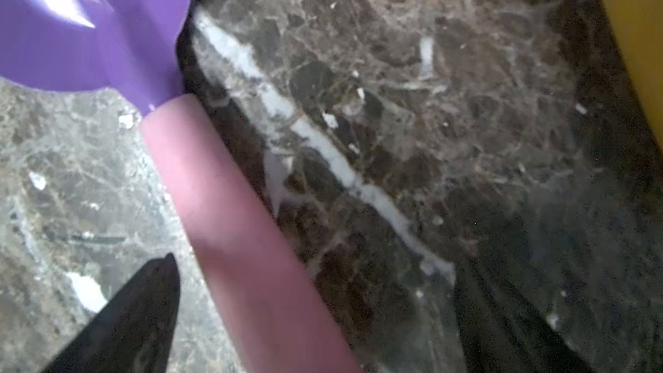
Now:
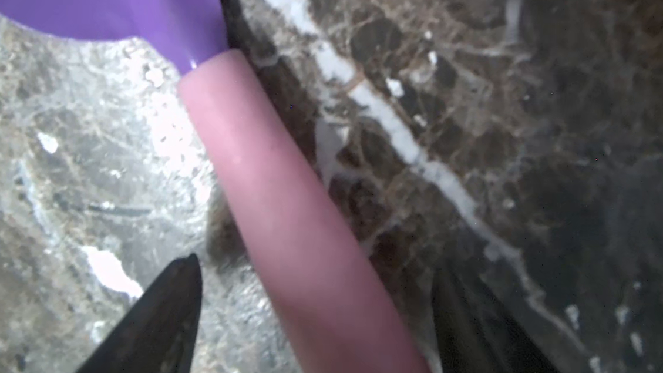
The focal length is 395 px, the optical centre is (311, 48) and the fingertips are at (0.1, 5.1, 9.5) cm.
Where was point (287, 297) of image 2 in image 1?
[232, 309]
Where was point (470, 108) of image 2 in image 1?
[397, 135]
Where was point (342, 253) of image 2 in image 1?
[279, 268]
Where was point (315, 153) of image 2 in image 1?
[264, 181]
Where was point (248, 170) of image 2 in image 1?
[196, 195]
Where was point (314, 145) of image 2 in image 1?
[263, 174]
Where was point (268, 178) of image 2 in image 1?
[213, 202]
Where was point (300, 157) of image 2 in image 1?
[244, 183]
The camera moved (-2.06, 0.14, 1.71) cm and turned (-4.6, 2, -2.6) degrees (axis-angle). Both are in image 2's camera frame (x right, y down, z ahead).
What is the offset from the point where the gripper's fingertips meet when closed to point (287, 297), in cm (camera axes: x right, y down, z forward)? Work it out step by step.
In image 1: (232, 309)
Lens distortion: small
With the camera's turn undone = (232, 309) rotated by (4.6, -2, 2.6) degrees = (211, 264)
Parallax in x = 211 - 287 = -76 px
Pixels from centre = 211 - 311 = -100 px
Depth = (focal length * move right - pixels from centre * move ahead) / parallax = (395 * (-2.06) - (-100) * 1.71) / (-76) = (-813.7 - (-171)) / (-76) = -642.7 / (-76) = 8.5 cm
Right of the camera ~ -0.5 cm
Down from the camera ~ 5.0 cm
From the fingertips = (right, down, depth) - fingertips = (-0.5, 5.0, 8.5) - (0.1, 5.1, 9.5) = (-0.6, -0.1, -1.0) cm
Between the fingers? yes
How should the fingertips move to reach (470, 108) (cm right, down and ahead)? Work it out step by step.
In image 1: (397, 135)
Lens distortion: small
With the camera's turn undone = (397, 135) rotated by (4.6, -2, 2.6) degrees = (378, 105)
Parallax in x = 378 - 470 = -92 px
Pixels from centre = 378 - 311 = 67 px
Depth = (focal length * move right - pixels from centre * move ahead) / parallax = (395 * (-2.06) - 67 * 1.71) / (-92) = (-813.7 - 114.57) / (-92) = -928.27 / (-92) = 10.1 cm
Right of the camera = (x - centre x) * depth / focal length = (470 - 311) * 10.1 / 395 = 4.1 cm
Down from the camera = (y - centre y) * depth / focal length = (108 - 48) * 10.1 / 395 = 1.5 cm
From the fingertips = (right, down, depth) - fingertips = (4.1, 1.5, 10.1) - (0.1, 5.1, 9.5) = (4.0, -3.6, 0.6) cm
Between the fingers? no
